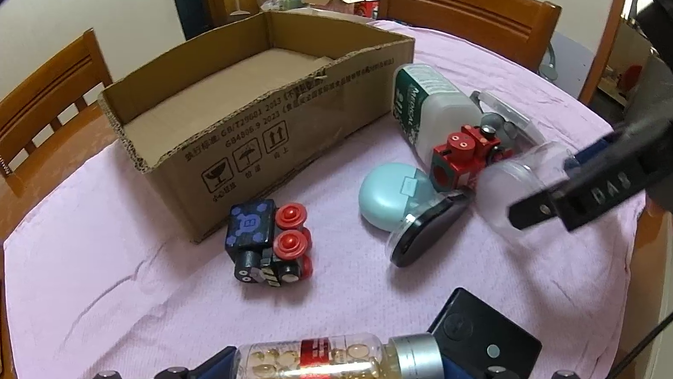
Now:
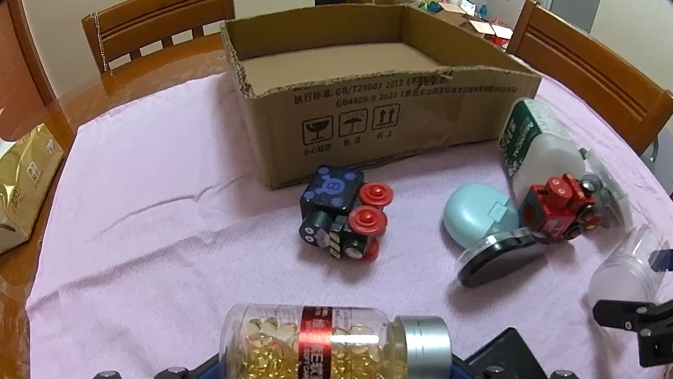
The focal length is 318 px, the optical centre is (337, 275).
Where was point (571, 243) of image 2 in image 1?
[490, 185]
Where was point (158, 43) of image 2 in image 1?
[47, 128]
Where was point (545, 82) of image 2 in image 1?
[422, 35]
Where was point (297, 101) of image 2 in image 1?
[189, 158]
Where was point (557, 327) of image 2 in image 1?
[502, 269]
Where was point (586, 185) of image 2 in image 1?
[486, 129]
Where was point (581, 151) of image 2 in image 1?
[474, 95]
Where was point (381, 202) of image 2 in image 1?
[297, 221]
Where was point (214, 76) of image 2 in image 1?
[108, 147]
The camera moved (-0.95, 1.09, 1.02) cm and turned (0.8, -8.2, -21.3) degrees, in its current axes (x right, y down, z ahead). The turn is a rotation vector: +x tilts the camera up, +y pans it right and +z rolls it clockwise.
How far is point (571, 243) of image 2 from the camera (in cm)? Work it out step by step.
Match in image 1: (490, 185)
Lens distortion: too large to triangulate
Depth: about 19.8 cm
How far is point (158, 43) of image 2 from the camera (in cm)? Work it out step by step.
Match in image 1: (47, 128)
Lens distortion: too large to triangulate
Depth: about 53.6 cm
